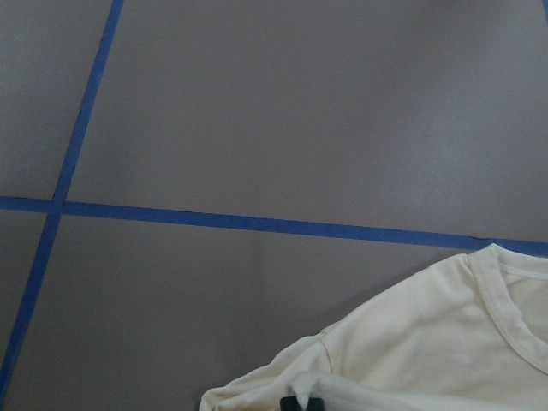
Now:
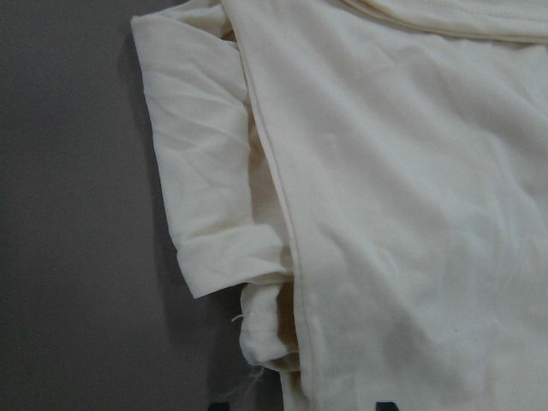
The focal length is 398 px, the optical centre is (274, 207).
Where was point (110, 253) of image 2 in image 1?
out of view
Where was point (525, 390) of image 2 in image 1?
out of view
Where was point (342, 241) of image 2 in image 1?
out of view
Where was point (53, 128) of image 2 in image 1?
out of view
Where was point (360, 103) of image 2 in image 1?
out of view
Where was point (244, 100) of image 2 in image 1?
out of view
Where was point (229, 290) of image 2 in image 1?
out of view
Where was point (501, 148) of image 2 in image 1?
out of view
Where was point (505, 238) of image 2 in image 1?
out of view
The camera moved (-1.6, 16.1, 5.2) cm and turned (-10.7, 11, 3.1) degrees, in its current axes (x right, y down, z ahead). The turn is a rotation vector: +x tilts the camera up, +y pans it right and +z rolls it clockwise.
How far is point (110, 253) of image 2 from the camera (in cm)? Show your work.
In image 1: out of view, so can't triangulate
Depth by eye ≈ 17.3 cm
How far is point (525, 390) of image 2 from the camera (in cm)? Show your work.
In image 1: out of view, so can't triangulate
Depth by eye ≈ 19.7 cm
